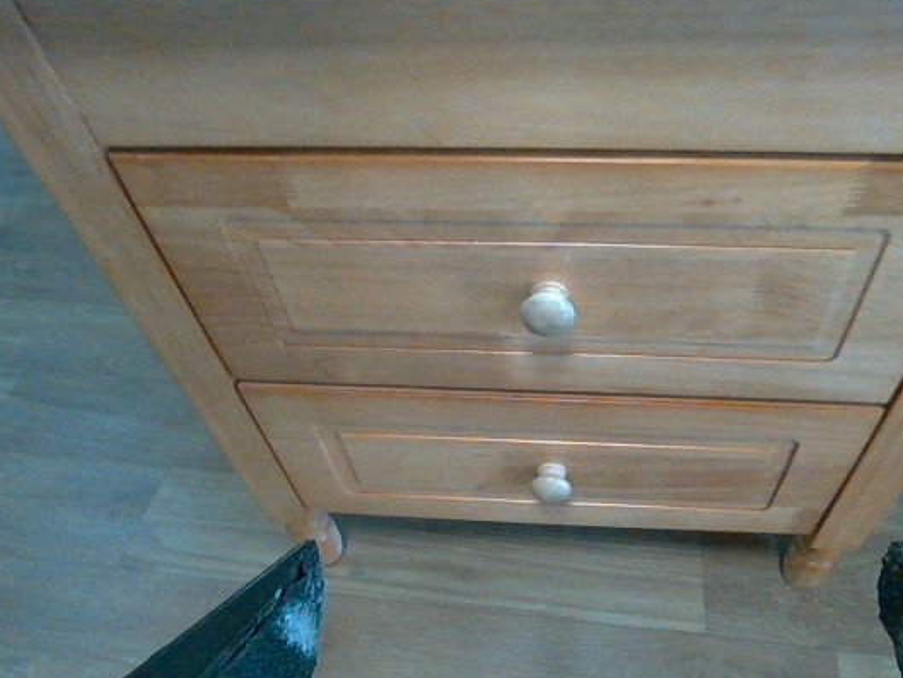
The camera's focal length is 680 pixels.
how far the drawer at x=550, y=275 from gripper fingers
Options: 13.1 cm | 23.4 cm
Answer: 23.4 cm
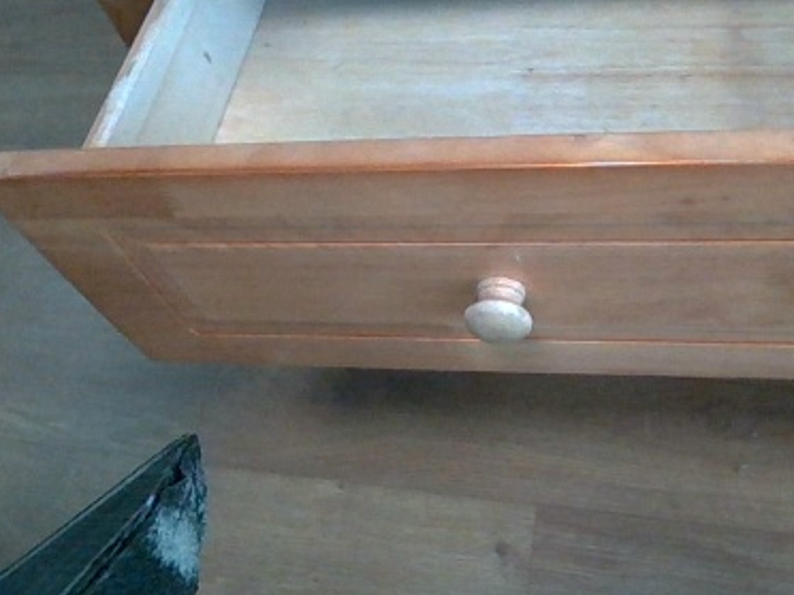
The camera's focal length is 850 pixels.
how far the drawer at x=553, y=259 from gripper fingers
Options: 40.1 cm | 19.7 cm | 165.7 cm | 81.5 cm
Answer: 19.7 cm
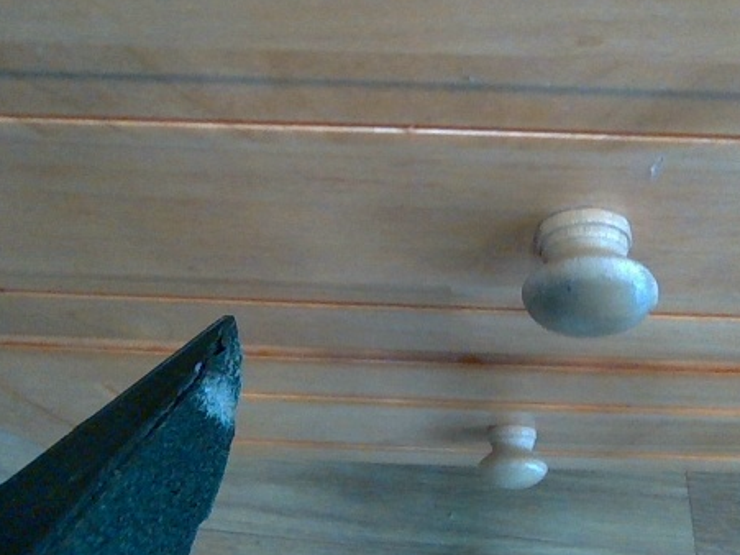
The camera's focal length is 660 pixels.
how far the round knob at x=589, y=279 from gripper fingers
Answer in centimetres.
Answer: 2.2 cm
